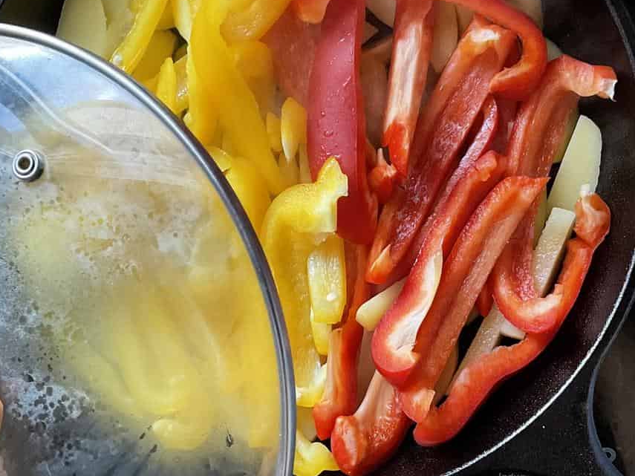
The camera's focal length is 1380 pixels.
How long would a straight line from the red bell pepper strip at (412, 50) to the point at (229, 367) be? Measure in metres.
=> 0.207 m
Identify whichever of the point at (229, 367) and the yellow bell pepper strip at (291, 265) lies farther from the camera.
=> the yellow bell pepper strip at (291, 265)
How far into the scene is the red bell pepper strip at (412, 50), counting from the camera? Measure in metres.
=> 0.633 m
